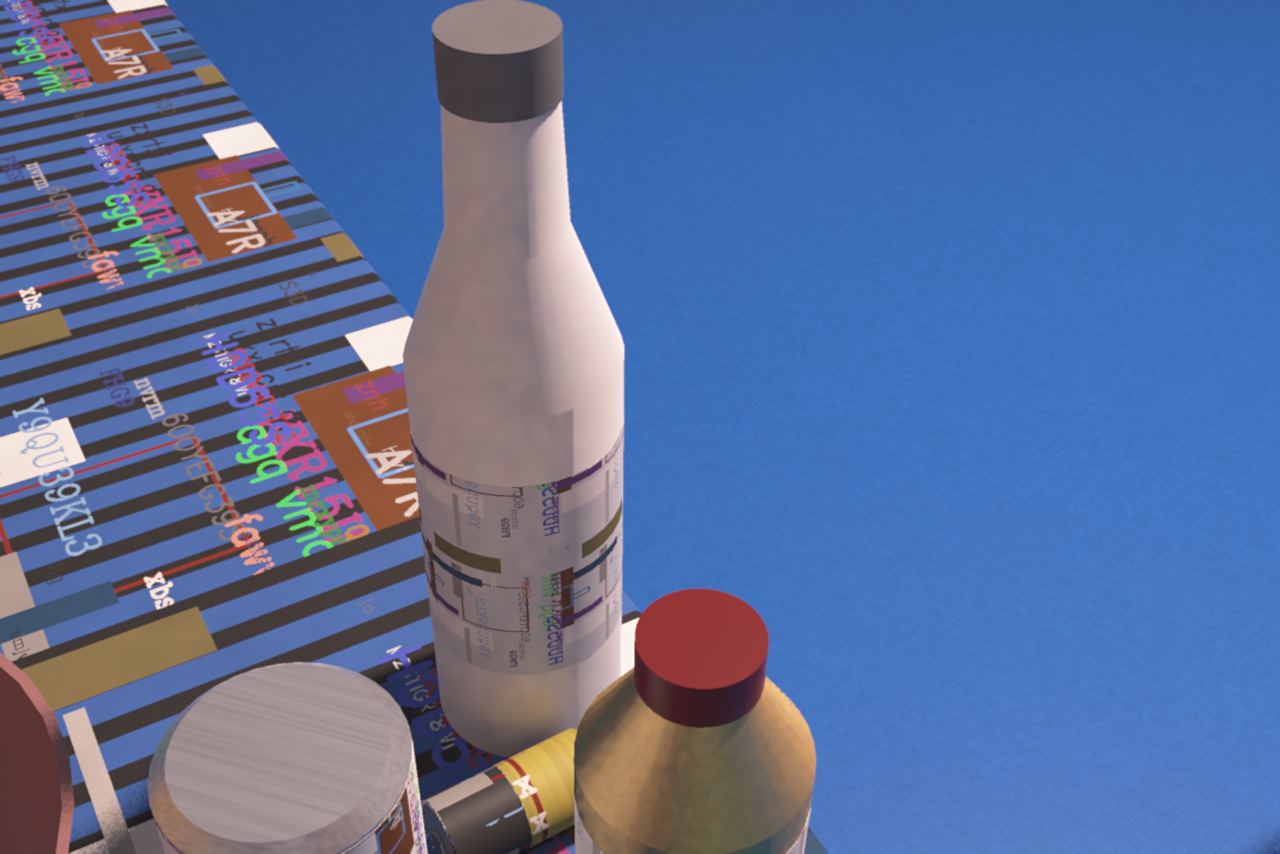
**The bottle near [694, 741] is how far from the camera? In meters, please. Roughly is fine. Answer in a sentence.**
From where the picture was taken, the bottle near [694, 741] is about 0.32 metres away.

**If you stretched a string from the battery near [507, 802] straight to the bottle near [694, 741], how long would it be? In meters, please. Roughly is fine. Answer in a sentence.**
The distance separating the battery near [507, 802] and the bottle near [694, 741] is roughly 0.11 metres.

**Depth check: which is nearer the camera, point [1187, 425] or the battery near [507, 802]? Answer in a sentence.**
Checking point [1187, 425] against the battery near [507, 802], the one with less depth is the battery near [507, 802].

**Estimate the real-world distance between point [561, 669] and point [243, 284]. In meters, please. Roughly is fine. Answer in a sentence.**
The direct distance between point [561, 669] and point [243, 284] works out to 0.31 metres.

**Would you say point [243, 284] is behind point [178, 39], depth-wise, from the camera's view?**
nope

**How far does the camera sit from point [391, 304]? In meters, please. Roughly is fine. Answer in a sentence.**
The range from the camera to point [391, 304] is 0.65 metres.

